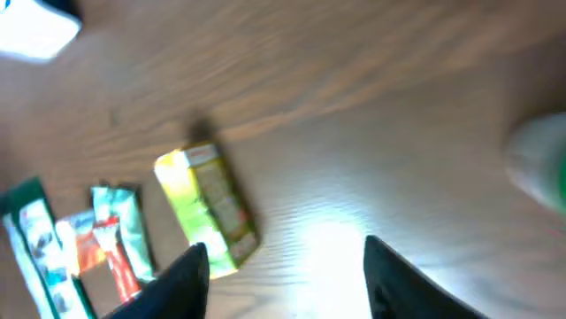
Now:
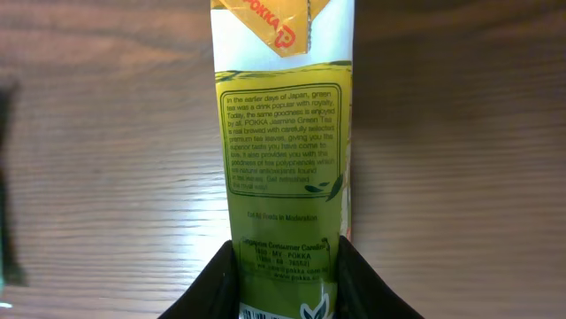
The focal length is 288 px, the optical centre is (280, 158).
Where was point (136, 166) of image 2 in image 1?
hidden
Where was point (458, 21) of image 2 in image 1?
[302, 112]
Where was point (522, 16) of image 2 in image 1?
[329, 102]
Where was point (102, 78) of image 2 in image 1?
hidden
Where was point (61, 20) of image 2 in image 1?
[152, 153]
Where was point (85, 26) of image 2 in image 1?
[160, 153]
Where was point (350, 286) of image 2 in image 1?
on the gripper
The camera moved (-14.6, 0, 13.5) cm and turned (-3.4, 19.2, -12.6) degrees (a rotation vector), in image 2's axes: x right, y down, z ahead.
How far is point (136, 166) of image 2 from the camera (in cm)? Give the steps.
Same point in image 1: hidden, so can't triangulate
Depth ≈ 16.2 cm
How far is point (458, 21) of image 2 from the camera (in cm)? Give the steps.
Same point in image 1: (302, 112)
Lens distortion: small
Without the rotation = (302, 112) rotated by (3.4, -19.2, 12.6) degrees = (216, 88)
Shift in x = 216 - 458 = -242 px
Pixels from centre = 216 - 280 = -64 px
Depth = (focal length * move right - pixels from centre * move ahead) / shift = (288 * (-14.6) - (-64) * 13.5) / (-242) = (-4204.8 - (-864)) / (-242) = -3340.8 / (-242) = 13.8 cm
